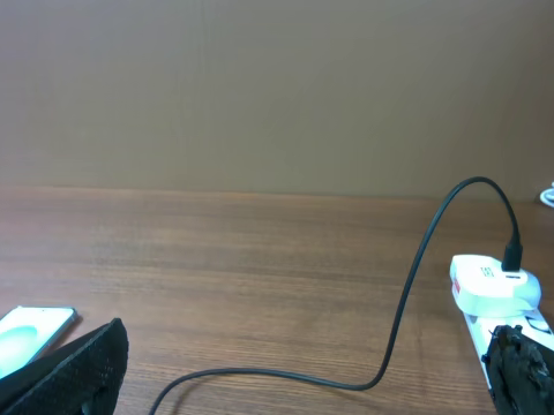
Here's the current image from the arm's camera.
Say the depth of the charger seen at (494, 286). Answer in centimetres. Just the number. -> 31.0
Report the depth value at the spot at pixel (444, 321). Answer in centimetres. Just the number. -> 35.1
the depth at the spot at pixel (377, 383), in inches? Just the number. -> 11.6
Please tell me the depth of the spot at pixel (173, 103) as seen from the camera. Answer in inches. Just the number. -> 24.2
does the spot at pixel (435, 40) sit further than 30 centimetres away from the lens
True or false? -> true
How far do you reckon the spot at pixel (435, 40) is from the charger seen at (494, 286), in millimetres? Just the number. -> 363
